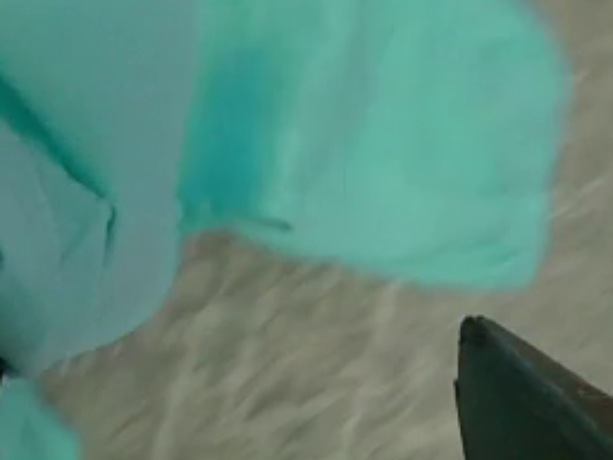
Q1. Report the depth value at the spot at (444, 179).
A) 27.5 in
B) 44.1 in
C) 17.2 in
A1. C)

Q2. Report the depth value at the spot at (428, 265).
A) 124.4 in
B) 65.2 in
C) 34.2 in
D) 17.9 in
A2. D)

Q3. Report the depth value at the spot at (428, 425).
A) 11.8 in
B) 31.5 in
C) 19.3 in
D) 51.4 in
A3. C)

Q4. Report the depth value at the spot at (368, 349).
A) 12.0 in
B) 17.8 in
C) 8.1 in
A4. B)

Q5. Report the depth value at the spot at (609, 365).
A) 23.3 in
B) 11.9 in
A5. A)

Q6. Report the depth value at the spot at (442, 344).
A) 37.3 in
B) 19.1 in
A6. B)

